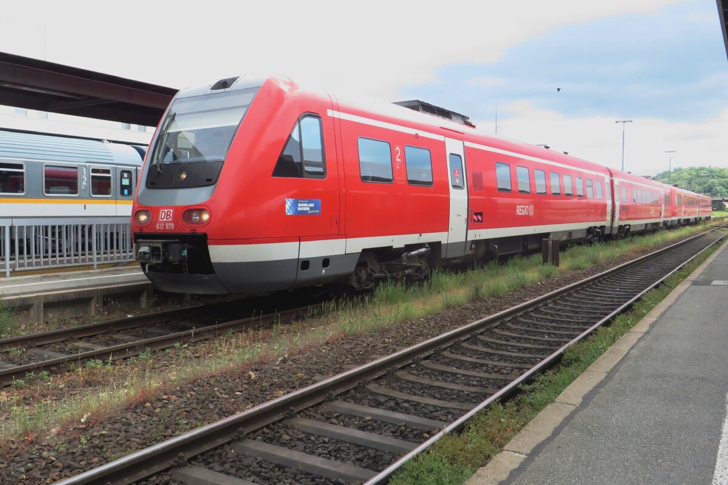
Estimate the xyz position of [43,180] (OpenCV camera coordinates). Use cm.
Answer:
(-858, -166, 1567)

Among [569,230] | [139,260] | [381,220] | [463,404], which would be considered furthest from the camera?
[569,230]

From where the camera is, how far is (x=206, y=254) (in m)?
7.37

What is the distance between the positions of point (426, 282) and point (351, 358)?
15.9 ft

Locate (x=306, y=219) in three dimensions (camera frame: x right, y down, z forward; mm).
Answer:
(-778, -305, 7859)

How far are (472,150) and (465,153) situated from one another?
1.16ft

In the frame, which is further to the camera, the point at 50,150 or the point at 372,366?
the point at 50,150

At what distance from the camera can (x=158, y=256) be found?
304 inches

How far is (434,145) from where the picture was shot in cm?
1102

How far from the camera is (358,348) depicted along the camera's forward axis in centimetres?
686

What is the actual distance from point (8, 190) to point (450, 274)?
11.5m

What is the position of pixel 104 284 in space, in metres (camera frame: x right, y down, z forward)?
(-4.28, 0.68, 9.64)

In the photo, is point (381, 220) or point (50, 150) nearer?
point (381, 220)

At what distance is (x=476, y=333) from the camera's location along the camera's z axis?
25.3ft

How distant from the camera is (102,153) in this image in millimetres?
17312

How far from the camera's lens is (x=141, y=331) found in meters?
7.86

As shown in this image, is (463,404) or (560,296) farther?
(560,296)

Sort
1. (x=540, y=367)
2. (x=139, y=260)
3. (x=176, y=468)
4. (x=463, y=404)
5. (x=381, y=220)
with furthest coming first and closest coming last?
(x=381, y=220) > (x=139, y=260) > (x=540, y=367) > (x=463, y=404) > (x=176, y=468)

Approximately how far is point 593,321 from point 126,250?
885 cm

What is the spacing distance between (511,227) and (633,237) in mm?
16602

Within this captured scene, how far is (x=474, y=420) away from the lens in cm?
451

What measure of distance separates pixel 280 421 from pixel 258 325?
3.83 m

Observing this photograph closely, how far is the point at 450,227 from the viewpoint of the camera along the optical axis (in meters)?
11.4
